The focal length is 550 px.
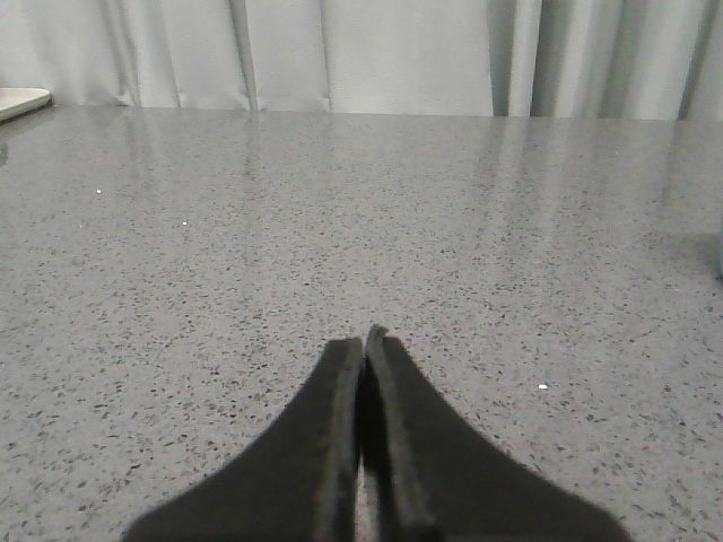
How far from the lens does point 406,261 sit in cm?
32.6

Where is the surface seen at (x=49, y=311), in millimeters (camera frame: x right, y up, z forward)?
(-154, -32, 274)

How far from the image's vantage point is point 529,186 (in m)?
0.443

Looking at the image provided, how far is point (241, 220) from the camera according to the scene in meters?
0.376

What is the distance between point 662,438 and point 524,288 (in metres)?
0.109

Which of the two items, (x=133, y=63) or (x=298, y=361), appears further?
(x=133, y=63)

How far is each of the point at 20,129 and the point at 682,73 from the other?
73.6cm

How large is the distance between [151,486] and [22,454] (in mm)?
51

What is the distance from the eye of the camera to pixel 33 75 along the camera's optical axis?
68.1 cm

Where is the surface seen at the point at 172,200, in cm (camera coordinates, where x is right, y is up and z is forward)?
(-14.0, 3.3, 40.9)

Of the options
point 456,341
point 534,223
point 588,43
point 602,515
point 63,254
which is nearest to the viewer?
point 602,515

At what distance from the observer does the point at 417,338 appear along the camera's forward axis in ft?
0.842

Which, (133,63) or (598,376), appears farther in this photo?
(133,63)

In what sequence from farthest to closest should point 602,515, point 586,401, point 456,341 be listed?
point 456,341
point 586,401
point 602,515

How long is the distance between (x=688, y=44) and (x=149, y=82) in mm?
631

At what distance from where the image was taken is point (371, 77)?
65.9cm

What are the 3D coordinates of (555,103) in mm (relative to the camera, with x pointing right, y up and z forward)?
(235, 174, 680)

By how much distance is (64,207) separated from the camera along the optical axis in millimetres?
393

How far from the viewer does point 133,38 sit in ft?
2.144

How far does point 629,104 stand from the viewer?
26.54 inches

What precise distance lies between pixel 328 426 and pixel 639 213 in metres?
0.377

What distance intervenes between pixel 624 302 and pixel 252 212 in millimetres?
241

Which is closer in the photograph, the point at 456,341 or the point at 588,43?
the point at 456,341
